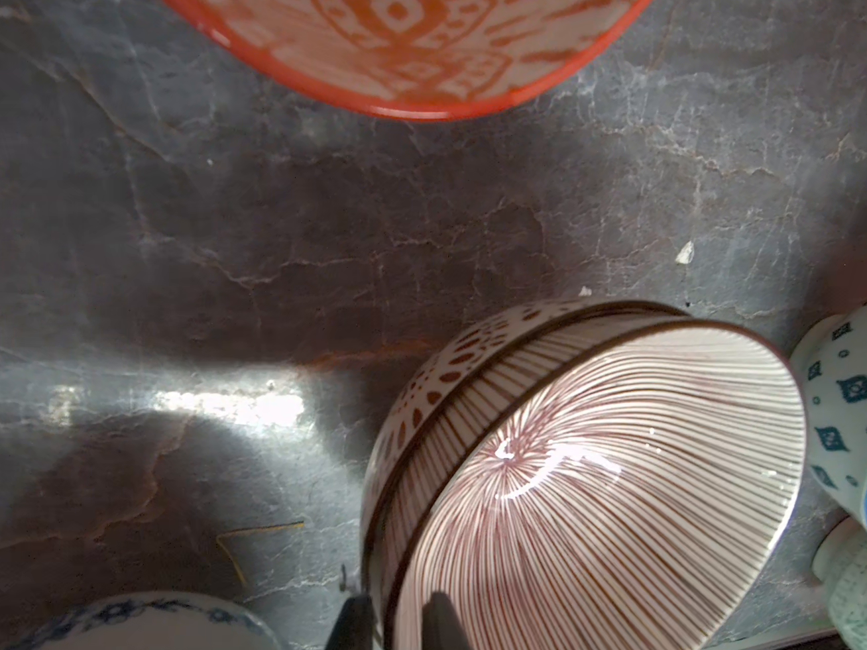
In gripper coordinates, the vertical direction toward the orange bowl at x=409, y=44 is up.
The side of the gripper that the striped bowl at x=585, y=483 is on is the right.
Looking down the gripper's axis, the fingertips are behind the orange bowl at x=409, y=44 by 5 cm.
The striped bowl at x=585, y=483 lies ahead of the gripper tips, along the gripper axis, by 5 cm.
